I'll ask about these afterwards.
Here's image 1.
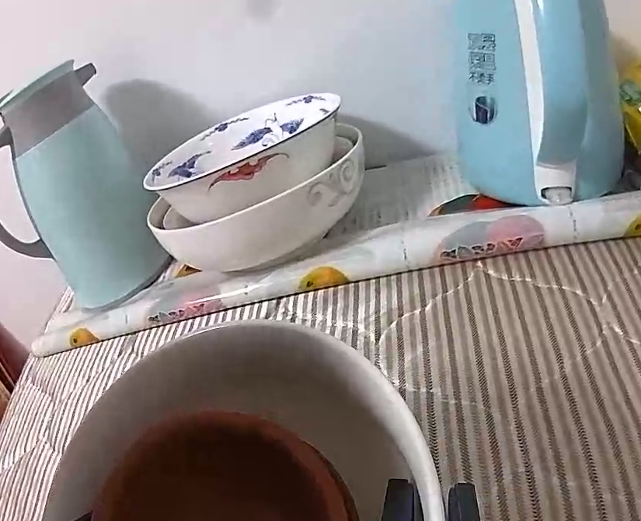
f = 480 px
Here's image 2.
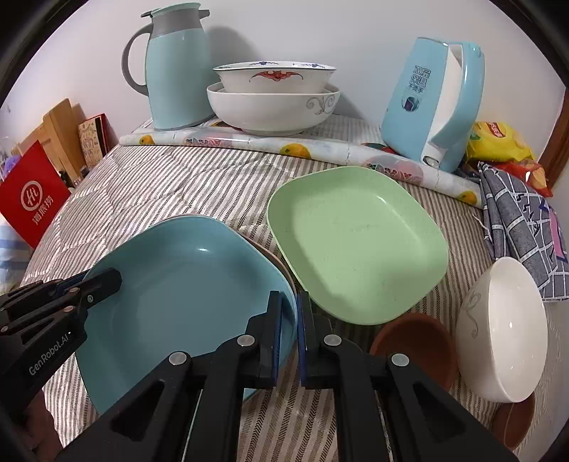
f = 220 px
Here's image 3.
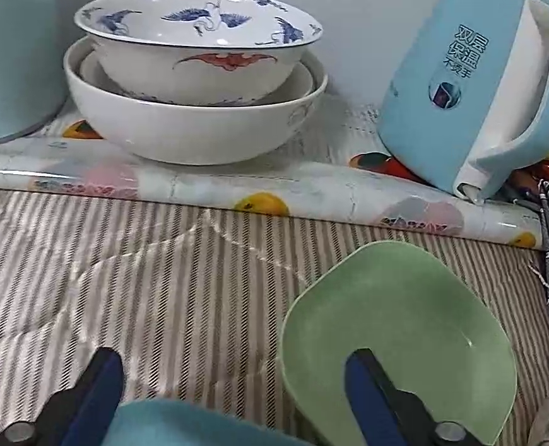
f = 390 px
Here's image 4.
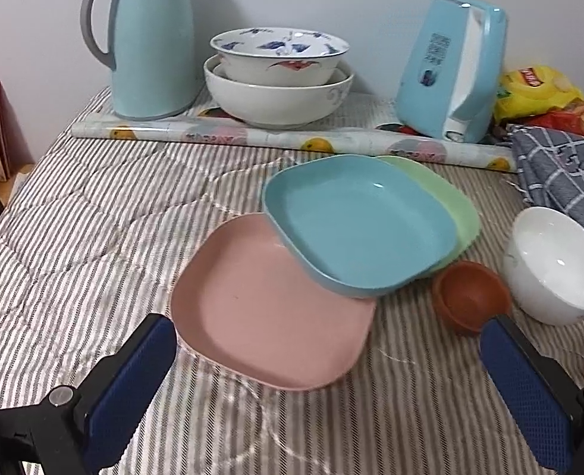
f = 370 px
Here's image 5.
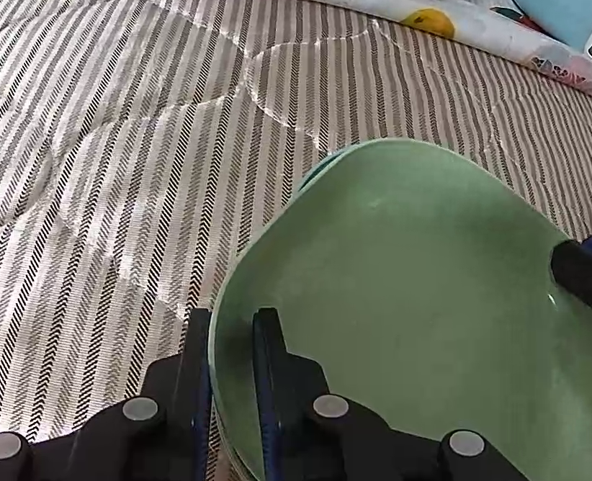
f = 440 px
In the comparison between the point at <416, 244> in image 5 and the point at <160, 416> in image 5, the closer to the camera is the point at <160, 416> in image 5.
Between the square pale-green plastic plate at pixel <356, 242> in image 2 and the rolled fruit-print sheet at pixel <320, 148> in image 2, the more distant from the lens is the rolled fruit-print sheet.
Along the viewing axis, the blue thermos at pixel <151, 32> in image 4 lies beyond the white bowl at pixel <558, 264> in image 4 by 7.8 cm.
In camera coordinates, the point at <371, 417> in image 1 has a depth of 11.4 cm.
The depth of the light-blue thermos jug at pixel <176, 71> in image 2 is 22.9 cm.
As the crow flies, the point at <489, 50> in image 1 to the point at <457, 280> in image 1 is 17.4 cm.
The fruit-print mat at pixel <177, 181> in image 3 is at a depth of 24.8 cm.
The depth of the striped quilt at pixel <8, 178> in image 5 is 15.9 cm.
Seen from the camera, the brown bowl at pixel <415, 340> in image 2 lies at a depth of 12.3 cm.
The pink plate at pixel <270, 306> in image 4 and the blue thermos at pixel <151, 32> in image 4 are 35.4 cm apart.
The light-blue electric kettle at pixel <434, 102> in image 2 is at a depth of 19.0 cm.
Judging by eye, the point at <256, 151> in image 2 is 26.2 cm from the camera.
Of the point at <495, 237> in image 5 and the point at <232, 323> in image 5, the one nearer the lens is the point at <232, 323> in image 5.
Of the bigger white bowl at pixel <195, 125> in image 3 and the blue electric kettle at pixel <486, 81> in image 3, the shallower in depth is the bigger white bowl.
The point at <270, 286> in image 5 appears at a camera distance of 13.5 cm.
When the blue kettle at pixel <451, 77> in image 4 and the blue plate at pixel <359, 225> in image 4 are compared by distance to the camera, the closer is the blue plate.
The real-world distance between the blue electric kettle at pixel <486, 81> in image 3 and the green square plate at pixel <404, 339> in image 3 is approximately 20.5 cm.
